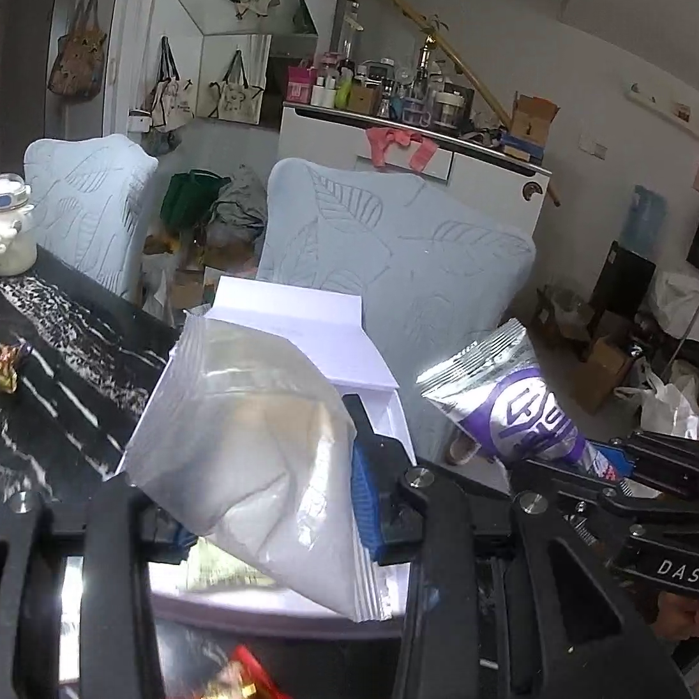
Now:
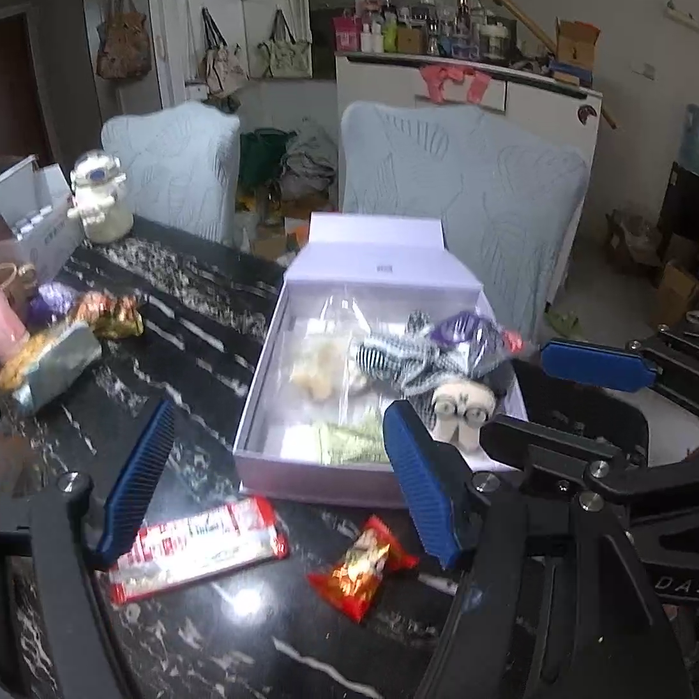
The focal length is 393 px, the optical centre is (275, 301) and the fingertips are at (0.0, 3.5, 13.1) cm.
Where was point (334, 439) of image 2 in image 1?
[204, 554]
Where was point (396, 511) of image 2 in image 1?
[272, 638]
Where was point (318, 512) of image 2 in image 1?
[181, 629]
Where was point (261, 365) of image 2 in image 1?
[128, 452]
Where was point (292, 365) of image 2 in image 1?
[162, 456]
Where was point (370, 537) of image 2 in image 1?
[235, 673]
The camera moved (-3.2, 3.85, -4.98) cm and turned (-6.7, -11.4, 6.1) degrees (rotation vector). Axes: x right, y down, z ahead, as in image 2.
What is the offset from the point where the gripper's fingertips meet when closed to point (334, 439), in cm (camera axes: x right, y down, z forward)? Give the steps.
Match in image 1: (204, 554)
Lens distortion: too large to triangulate
Depth: about 30.9 cm
Right of the camera: about 4.9 cm
Down from the camera: about 11.5 cm
From the fingertips = (right, down, depth) - fingertips = (4.9, 11.5, 30.9) - (0.0, 3.5, 13.1) = (4.9, 8.0, 17.8) cm
Between the fingers? no
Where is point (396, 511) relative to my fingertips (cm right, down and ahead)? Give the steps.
Match in image 1: (272, 638)
Lens distortion: too large to triangulate
Depth: about 26.3 cm
Right of the camera: about 9.4 cm
Down from the camera: about 16.3 cm
From the fingertips = (right, down, depth) - fingertips = (9.4, 16.3, 26.3) - (0.0, 3.5, 13.1) = (9.4, 12.8, 13.2) cm
Between the fingers? no
